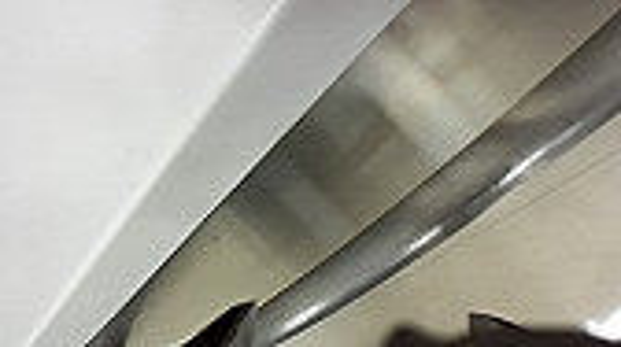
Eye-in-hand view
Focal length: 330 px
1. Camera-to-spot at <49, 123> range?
The depth of the spot at <49, 123> is 11.5 centimeters.
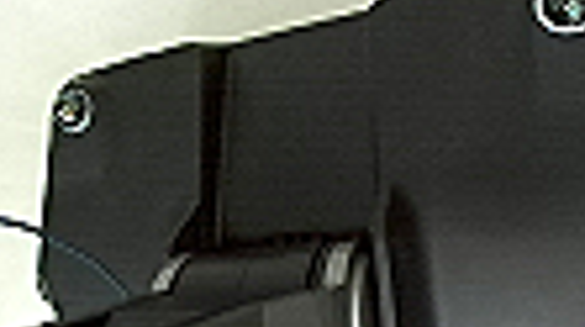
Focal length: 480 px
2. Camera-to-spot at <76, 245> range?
The depth of the spot at <76, 245> is 56.9 centimeters.
